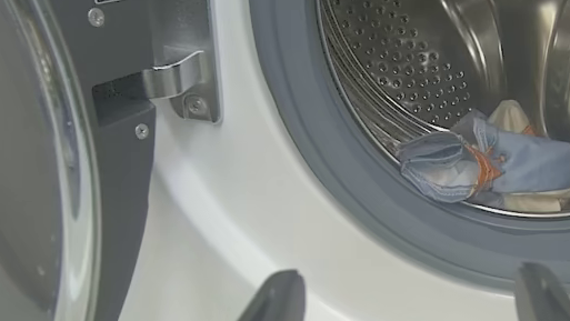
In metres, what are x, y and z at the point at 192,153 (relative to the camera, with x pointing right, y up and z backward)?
(-0.054, 0.002, -0.346)

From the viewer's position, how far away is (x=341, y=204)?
336 mm

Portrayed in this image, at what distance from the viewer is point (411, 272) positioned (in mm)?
348

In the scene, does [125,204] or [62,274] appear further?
[125,204]

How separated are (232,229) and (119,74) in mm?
134

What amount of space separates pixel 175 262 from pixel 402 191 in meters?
0.154

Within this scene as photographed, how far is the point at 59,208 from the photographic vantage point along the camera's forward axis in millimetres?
157

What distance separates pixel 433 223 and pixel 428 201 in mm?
26

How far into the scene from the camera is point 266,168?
0.337m

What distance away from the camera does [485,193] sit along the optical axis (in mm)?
383

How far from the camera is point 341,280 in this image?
36.5 cm

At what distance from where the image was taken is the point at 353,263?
1.169 ft

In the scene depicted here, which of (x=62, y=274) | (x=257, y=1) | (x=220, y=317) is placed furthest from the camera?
(x=220, y=317)

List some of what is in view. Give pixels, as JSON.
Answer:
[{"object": "steel drum", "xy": [521, 19]}]

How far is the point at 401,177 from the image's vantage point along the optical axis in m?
0.361

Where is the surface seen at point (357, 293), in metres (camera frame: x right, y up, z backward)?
(0.047, -0.093, -0.367)

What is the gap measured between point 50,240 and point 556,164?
357 millimetres
